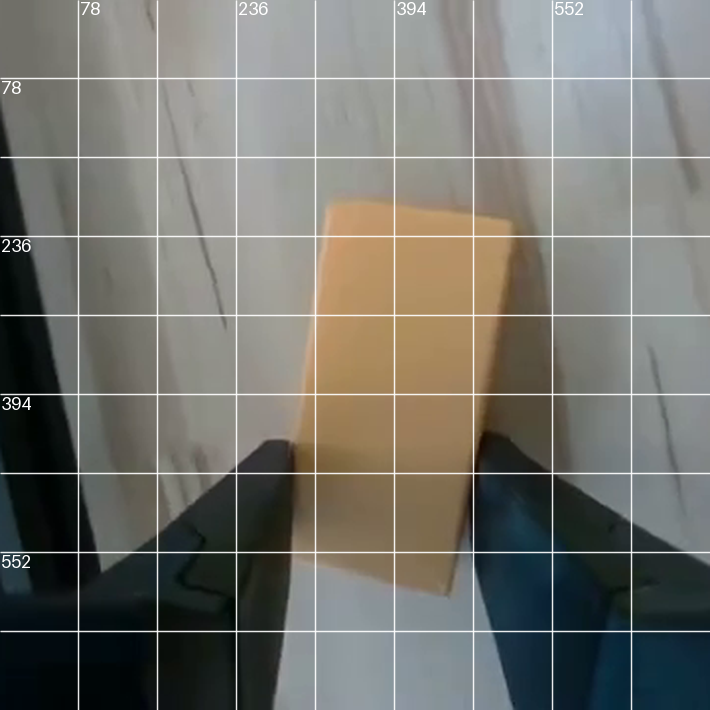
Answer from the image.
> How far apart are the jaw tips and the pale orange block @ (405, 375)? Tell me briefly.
The gap from the gripper tips to the pale orange block @ (405, 375) is around 1 inch.
